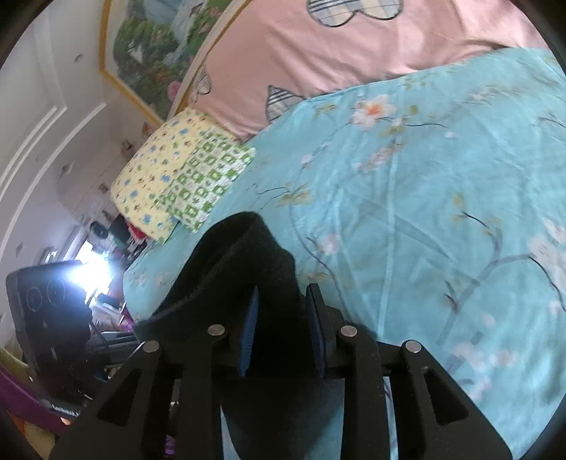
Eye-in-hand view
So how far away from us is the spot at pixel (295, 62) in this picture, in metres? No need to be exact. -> Around 0.42 metres.
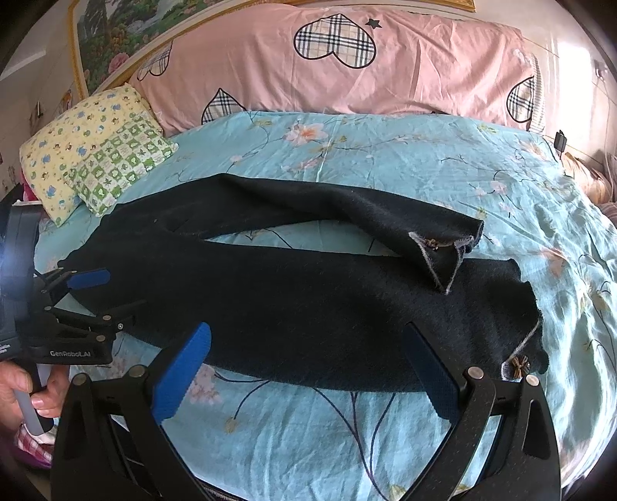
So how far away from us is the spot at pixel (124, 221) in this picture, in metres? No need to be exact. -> Around 0.36 metres.
